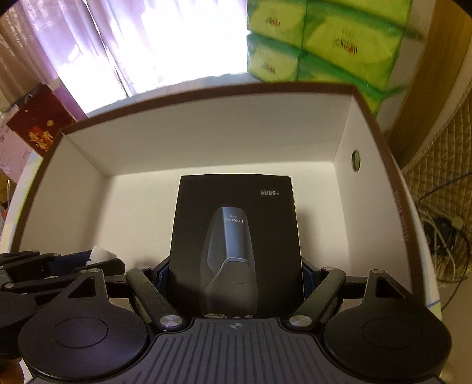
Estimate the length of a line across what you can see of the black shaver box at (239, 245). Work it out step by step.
Physical size ≈ 6.9 cm
Edges: (171, 246), (299, 245)
Apparent size = √((299 − 171)² + (246 − 245)²) = 128 px
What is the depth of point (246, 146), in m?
0.240
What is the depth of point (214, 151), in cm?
25.0
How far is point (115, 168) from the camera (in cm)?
28.2
